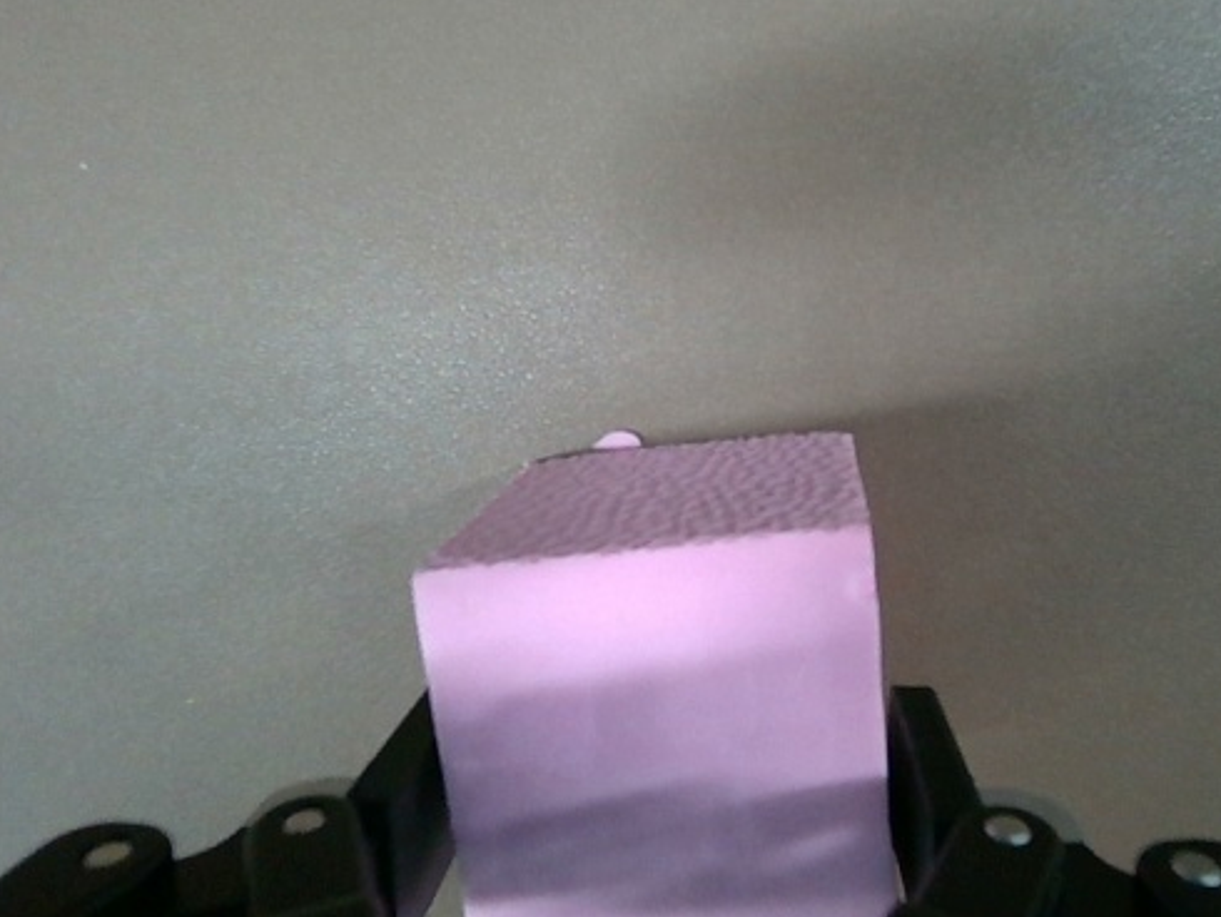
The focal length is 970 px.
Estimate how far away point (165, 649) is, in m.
0.19
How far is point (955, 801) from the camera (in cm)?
12.1
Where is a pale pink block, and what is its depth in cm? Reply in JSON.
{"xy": [649, 629], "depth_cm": 12.3}
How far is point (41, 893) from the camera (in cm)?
9.7
